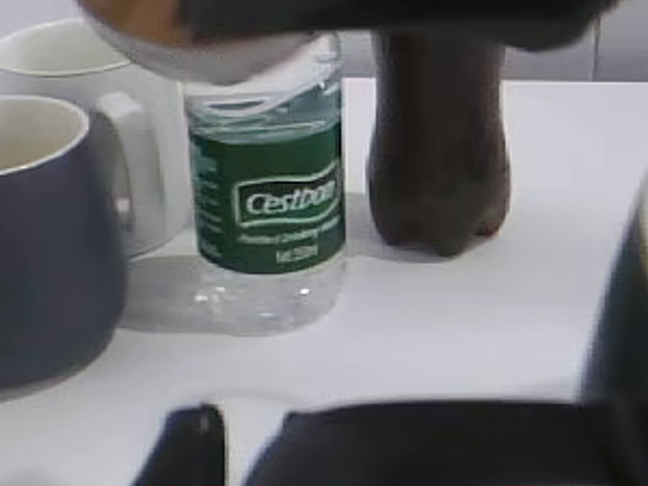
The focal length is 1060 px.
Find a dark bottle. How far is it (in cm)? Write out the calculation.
Location: (439, 141)
Edge pixels: (372, 144), (504, 144)
Apparent span = 504 - 372 = 132 px
Physical span ≈ 5.3 cm
Depth = focal length × physical span / apparent span = 1060 × 5.3 / 132 = 42.6 cm
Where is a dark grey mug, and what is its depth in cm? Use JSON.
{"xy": [1, 251], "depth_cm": 35.4}
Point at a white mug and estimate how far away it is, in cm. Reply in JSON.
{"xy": [74, 63], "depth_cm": 46.9}
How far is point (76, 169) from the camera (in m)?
0.368
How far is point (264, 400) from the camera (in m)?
0.365
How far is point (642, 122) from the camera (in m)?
0.564
